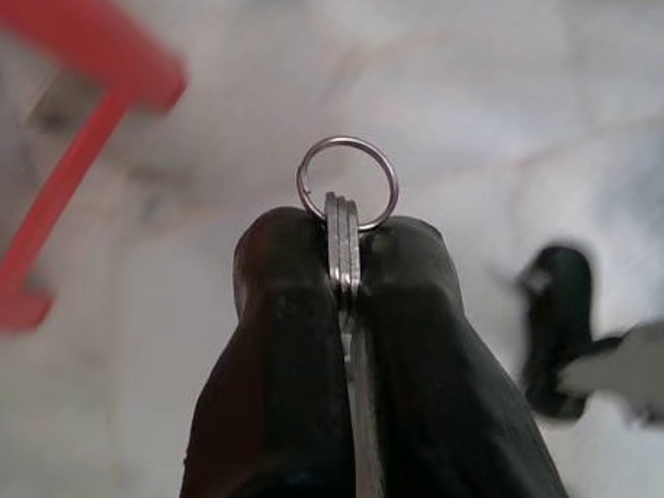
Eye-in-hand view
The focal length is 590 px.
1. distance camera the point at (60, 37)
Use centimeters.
Around 36.0 centimeters.
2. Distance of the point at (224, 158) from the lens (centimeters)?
Around 62.0 centimeters.
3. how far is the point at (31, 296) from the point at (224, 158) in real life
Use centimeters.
Around 24.2 centimeters.
